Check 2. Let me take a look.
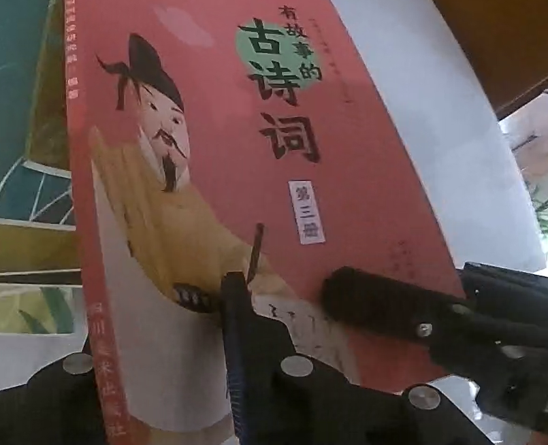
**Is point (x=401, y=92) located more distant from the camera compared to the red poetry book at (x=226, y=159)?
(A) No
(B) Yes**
(B) Yes

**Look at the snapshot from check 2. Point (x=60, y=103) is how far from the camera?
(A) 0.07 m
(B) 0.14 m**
(B) 0.14 m

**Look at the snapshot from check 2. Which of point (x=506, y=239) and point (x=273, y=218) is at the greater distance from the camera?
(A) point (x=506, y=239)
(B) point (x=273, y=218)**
(A) point (x=506, y=239)

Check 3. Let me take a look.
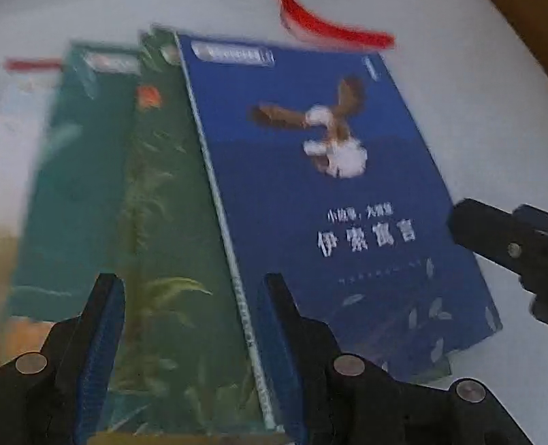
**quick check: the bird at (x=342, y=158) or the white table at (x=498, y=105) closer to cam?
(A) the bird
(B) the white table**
(A) the bird

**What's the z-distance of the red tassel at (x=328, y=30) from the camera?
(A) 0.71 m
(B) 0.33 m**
(B) 0.33 m

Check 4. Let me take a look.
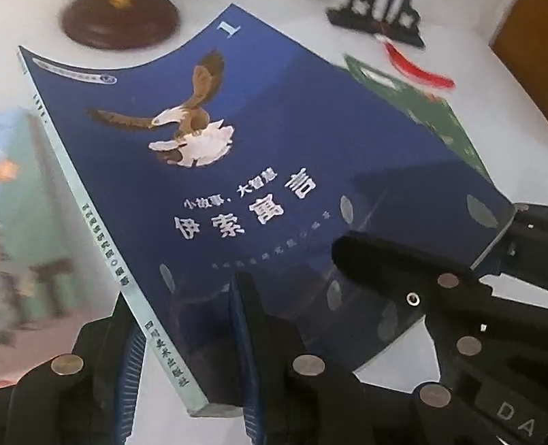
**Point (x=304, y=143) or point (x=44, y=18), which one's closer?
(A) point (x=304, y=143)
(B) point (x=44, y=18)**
(A) point (x=304, y=143)

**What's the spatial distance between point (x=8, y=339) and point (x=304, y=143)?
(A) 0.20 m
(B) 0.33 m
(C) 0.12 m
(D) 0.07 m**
(A) 0.20 m

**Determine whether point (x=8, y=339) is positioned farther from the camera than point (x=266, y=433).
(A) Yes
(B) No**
(A) Yes

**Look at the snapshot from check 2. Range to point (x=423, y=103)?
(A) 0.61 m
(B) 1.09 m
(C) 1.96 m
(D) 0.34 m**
(D) 0.34 m

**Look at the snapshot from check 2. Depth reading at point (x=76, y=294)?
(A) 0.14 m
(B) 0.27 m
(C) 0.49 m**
(A) 0.14 m

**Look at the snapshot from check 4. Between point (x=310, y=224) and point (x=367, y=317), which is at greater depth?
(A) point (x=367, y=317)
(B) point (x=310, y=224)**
(B) point (x=310, y=224)

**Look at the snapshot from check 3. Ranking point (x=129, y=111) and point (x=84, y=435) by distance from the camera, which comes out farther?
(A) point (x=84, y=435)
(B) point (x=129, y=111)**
(B) point (x=129, y=111)

